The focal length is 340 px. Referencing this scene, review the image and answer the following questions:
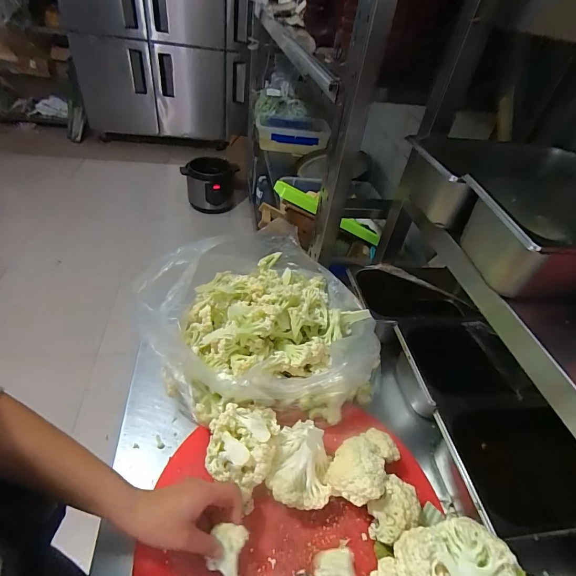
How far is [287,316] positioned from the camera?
588mm

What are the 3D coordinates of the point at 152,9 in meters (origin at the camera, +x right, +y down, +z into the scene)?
(-0.801, -1.647, 2.018)

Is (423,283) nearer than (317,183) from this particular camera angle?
Yes

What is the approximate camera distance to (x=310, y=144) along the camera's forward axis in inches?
60.93

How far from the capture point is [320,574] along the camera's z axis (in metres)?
0.409

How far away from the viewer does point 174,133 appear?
2.601 meters

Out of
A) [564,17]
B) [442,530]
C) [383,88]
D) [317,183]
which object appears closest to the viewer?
[442,530]

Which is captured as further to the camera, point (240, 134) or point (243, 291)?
point (240, 134)

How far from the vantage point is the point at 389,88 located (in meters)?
0.629

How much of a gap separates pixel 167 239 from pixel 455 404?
7.634 feet

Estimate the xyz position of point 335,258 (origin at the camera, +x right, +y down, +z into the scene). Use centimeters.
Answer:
(12.7, -7.9, 91.0)

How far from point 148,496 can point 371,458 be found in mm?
279

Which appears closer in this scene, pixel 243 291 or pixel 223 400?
pixel 223 400

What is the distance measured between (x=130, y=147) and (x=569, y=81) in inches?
102.36

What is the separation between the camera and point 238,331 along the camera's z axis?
52.9 cm

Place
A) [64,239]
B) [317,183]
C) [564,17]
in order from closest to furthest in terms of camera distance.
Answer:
[564,17] < [317,183] < [64,239]

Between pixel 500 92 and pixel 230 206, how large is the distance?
178.7 centimetres

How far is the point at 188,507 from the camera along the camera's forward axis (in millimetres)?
376

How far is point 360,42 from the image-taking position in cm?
58.8

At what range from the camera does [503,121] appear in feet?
2.362

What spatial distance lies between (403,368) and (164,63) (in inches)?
96.74

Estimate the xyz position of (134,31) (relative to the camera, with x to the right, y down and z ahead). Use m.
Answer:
(-0.915, -1.528, 2.030)

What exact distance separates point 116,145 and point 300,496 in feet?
8.984
